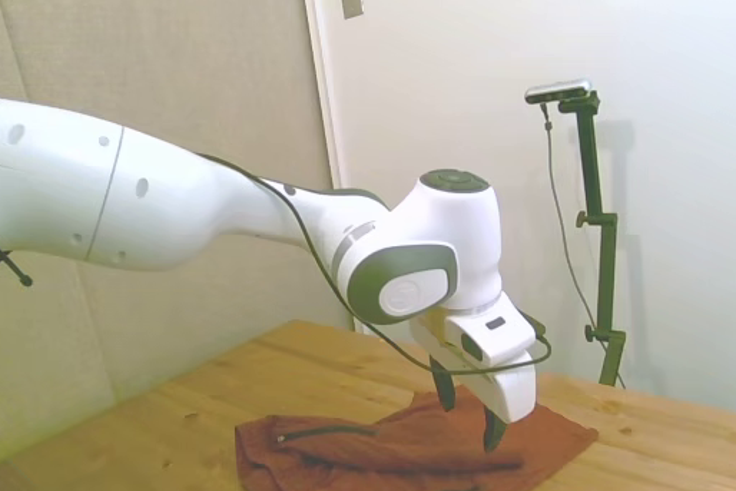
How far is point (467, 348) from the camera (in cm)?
57.8
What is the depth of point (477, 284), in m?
0.565
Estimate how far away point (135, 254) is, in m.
0.410
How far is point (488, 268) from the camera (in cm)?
56.0
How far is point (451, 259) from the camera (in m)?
0.525
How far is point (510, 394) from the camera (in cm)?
56.7
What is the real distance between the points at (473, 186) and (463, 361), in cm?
21.3
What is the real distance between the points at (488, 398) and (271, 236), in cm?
29.1
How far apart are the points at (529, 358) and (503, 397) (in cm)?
4.8
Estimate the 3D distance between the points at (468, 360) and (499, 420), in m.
0.083
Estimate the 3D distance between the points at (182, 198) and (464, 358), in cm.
36.1
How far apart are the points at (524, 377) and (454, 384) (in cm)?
17.7
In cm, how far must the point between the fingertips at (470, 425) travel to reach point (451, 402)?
4.1
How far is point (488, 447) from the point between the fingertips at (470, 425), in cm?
5.2
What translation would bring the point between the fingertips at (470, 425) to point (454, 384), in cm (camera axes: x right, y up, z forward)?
-1.8, 5.0, 1.6
